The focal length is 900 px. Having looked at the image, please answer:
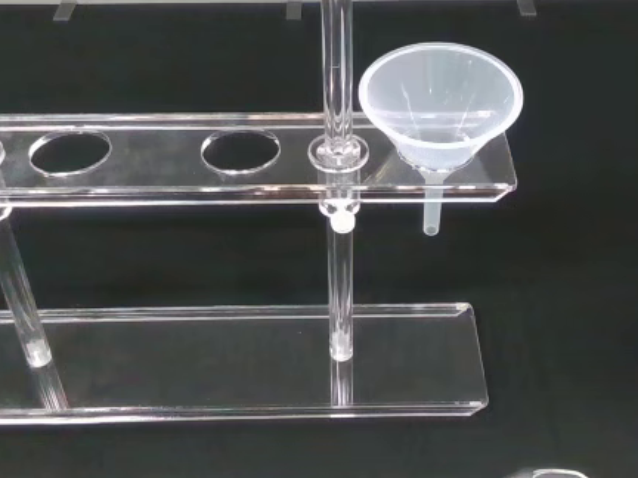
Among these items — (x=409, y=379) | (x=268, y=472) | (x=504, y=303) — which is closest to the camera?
(x=268, y=472)

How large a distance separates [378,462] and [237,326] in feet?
0.510

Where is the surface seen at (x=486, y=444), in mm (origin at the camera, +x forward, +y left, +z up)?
(589, -109, -134)

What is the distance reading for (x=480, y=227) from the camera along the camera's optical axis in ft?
2.462

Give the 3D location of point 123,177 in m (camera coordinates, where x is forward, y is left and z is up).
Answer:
(0.501, 0.107, 0.034)

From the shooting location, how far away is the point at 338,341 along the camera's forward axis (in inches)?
24.47

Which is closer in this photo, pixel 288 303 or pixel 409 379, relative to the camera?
pixel 409 379

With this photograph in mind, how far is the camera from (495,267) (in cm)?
71.4

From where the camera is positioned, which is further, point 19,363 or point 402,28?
point 402,28

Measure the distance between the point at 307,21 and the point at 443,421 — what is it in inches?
22.43

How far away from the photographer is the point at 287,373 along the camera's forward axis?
2.085ft

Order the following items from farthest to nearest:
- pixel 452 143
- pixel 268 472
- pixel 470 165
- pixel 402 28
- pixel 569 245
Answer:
pixel 402 28, pixel 569 245, pixel 268 472, pixel 470 165, pixel 452 143

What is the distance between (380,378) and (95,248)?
10.43 inches

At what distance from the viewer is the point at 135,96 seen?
35.91 inches

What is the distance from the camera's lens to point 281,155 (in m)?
0.516

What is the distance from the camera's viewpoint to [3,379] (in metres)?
0.640

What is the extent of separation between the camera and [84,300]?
0.699 meters

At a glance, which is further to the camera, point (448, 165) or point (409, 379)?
point (409, 379)

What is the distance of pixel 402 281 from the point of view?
705 millimetres

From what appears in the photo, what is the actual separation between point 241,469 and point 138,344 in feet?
0.440

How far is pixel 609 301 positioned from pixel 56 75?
1.959ft

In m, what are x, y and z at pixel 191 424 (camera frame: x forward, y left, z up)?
(0.609, 0.084, -0.123)

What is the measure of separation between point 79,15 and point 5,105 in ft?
0.624
